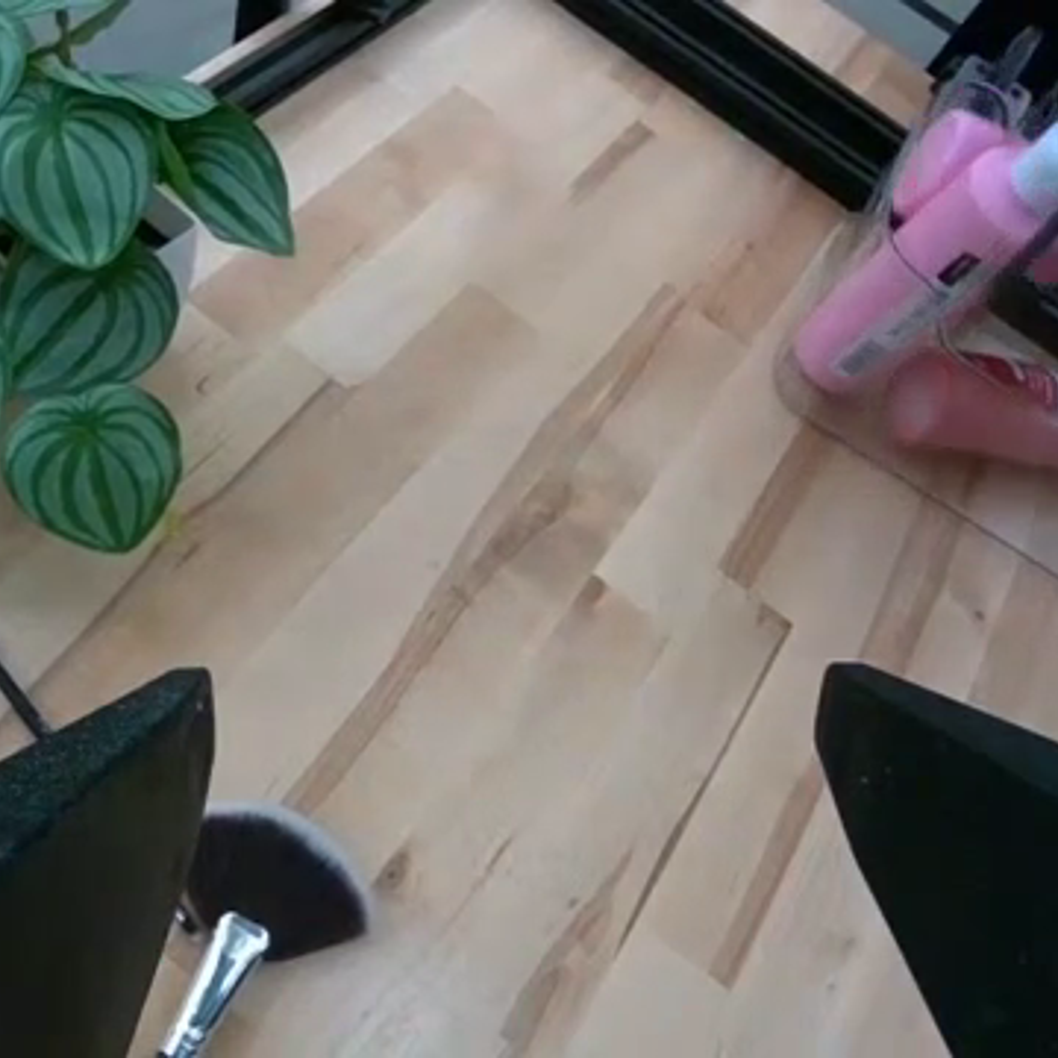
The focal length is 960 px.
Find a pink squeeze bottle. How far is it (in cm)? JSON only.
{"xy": [983, 218], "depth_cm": 38.0}
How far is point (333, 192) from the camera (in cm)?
47.4
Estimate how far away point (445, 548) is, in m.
0.403
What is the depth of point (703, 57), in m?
0.576
